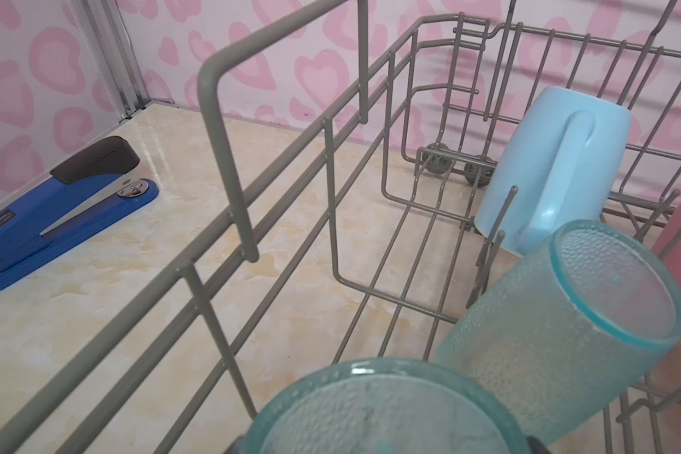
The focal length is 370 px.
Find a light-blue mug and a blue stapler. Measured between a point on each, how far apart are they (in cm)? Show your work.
Light-blue mug: at (553, 161), depth ≈ 22.8 cm
Blue stapler: at (61, 207), depth ≈ 31.3 cm
Difference in the image plane ≈ 38.3 cm
Depth difference = 31.3 - 22.8 = 8.5 cm
Straight-line distance = √(difference in the image plane² + depth difference²) = √(38.3² + 8.5²) = 39.2 cm
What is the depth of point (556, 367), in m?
0.146
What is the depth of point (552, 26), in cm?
38.8
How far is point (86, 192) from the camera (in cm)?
32.6
